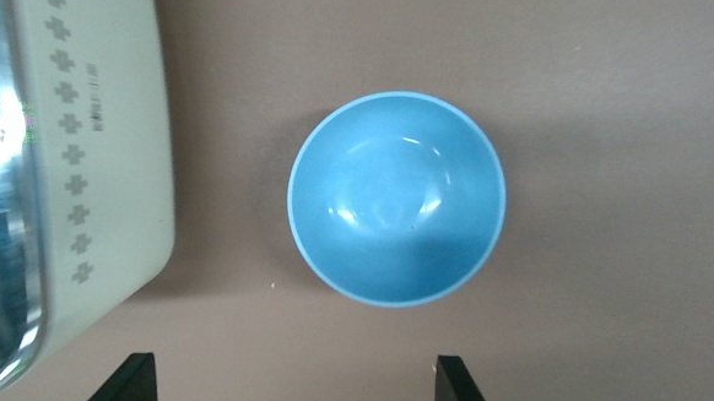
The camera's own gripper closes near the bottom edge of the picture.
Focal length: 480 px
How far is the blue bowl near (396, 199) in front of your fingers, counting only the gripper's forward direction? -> Roughly 174 millimeters.
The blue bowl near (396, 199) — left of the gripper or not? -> No.
